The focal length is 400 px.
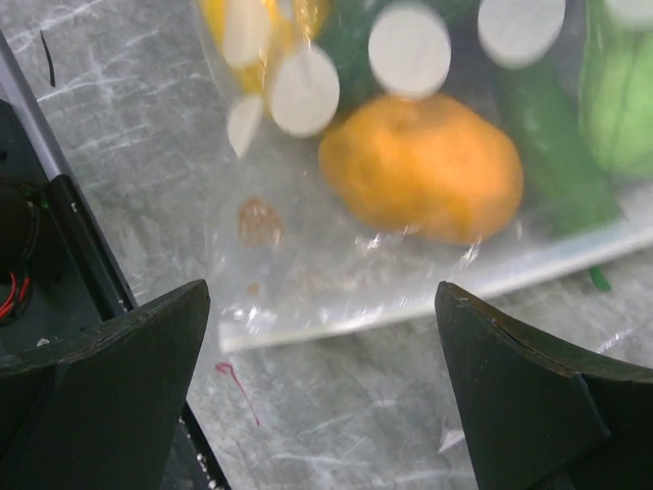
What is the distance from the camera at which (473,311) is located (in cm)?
11.2

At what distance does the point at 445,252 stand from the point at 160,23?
9.48 inches

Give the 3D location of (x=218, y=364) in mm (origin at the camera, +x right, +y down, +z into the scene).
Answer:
(-65, 69, 226)

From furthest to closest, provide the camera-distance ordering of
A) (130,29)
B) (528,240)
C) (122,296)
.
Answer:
1. (130,29)
2. (122,296)
3. (528,240)

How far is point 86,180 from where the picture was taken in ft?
0.87

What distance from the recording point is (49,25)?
0.29 m

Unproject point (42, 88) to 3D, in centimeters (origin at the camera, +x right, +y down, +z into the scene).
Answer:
(-21.1, -11.2, 28.7)

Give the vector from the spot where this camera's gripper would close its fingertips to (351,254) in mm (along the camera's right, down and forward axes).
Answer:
(15, -12, 68)

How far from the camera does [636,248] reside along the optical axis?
0.18 meters

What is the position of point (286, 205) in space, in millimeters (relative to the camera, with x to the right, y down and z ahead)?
(-28, -21, 230)

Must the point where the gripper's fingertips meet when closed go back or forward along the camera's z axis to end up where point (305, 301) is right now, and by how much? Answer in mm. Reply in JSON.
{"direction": "forward", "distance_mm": 70}

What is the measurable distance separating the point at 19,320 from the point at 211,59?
0.21m

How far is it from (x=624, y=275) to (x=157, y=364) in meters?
0.20

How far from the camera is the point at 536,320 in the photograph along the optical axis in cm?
19.1

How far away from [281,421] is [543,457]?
6.49 inches

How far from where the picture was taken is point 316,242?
0.730 feet

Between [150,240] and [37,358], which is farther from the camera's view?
[150,240]

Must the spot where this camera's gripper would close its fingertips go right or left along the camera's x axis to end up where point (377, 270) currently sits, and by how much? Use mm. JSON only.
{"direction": "right", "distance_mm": 28}

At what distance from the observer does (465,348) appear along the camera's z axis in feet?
0.38

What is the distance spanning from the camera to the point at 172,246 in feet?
0.80

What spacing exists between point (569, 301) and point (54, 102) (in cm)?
34.9

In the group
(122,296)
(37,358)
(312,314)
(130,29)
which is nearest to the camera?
(37,358)

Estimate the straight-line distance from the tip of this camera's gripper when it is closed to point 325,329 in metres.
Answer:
0.07

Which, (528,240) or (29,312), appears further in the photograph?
(29,312)

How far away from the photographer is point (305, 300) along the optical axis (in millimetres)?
219

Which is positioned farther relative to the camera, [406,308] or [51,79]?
[51,79]

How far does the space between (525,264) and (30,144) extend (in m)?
0.33
